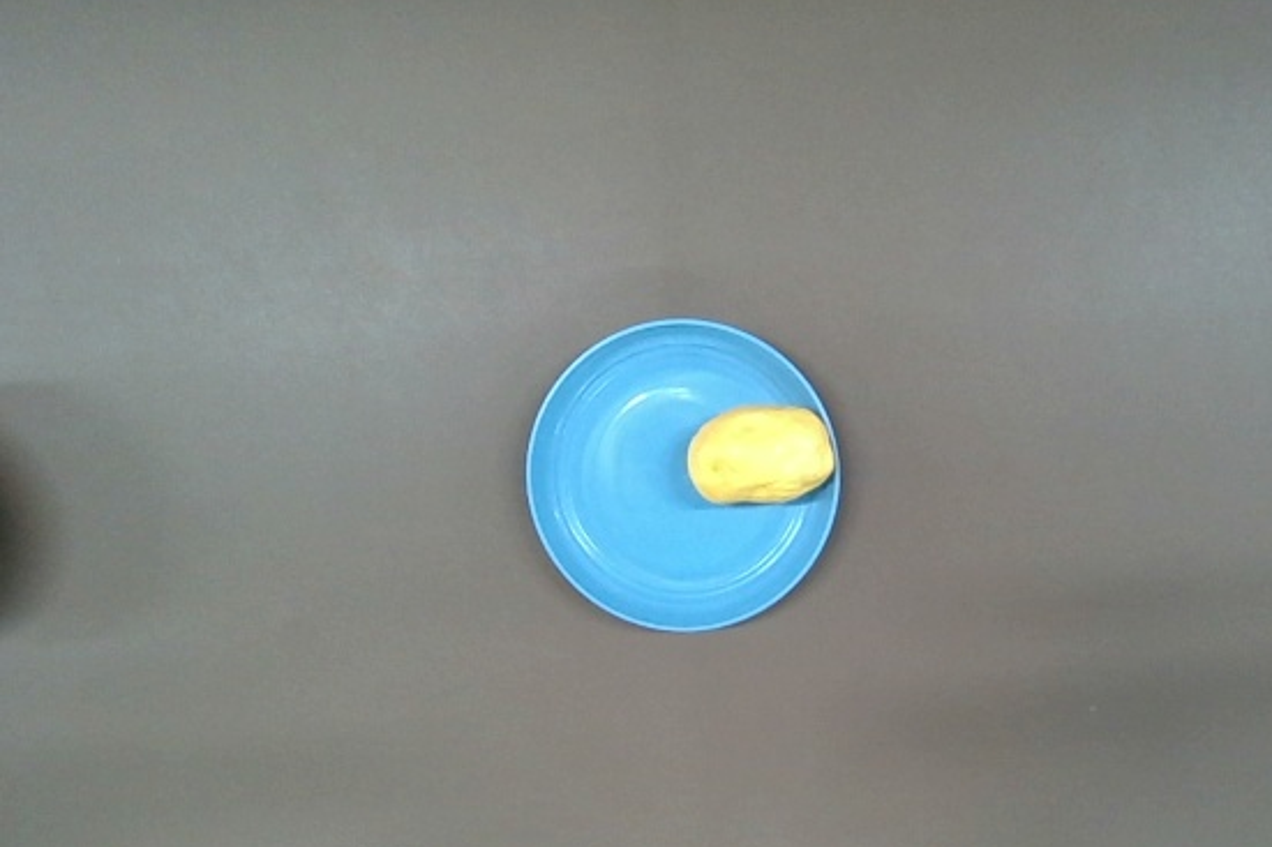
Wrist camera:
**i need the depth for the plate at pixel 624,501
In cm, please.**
~58.8 cm

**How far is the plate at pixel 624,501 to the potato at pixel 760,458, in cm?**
~10.1 cm

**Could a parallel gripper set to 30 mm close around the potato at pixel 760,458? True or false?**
false

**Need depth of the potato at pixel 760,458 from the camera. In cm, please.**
~54.6 cm

